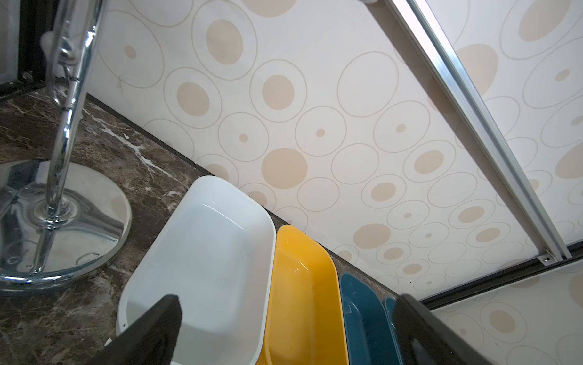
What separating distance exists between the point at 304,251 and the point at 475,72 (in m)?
0.434

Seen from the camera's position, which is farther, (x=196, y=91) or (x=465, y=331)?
(x=465, y=331)

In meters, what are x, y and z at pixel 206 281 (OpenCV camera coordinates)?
(-0.129, 0.139, 0.318)

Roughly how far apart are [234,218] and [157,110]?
9.60 inches

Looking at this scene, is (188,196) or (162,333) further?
(188,196)

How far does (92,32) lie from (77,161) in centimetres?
22.5

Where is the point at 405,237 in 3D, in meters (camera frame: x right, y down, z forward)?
(0.330, 0.150, 0.631)

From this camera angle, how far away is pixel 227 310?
314mm

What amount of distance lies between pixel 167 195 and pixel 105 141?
121 millimetres

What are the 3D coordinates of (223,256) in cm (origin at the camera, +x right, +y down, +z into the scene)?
(-11.7, 11.8, 36.0)

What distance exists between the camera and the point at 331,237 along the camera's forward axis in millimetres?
629

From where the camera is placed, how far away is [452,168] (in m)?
0.488

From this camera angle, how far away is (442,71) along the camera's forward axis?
340 mm

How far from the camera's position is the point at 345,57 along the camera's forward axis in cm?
36.1

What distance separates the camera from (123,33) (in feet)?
1.098

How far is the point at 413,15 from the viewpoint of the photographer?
11.88 inches

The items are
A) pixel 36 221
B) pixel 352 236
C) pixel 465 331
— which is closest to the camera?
pixel 36 221

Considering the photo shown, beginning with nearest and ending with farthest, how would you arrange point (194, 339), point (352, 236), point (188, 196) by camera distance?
1. point (194, 339)
2. point (188, 196)
3. point (352, 236)

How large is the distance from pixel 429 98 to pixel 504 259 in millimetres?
612

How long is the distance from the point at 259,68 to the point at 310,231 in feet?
1.353

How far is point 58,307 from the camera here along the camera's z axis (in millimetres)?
202

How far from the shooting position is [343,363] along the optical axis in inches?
12.84
